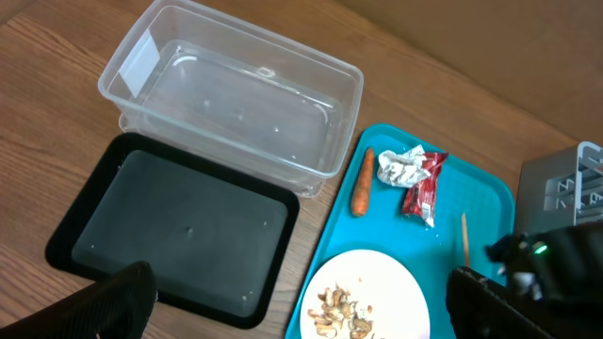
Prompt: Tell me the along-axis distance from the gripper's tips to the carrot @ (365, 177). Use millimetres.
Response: 366

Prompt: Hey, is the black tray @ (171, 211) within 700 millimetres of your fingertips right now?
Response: Yes

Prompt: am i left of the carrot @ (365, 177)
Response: Yes

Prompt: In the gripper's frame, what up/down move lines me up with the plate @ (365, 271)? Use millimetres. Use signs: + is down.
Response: 261

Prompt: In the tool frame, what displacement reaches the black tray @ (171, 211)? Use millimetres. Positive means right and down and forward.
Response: -184, 166, 286

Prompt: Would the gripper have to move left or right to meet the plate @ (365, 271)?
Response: right

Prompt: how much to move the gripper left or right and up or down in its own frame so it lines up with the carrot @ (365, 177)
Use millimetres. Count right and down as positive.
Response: 99, 153

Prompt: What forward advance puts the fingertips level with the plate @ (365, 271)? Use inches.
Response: 10.7

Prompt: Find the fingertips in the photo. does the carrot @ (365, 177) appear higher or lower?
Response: Higher

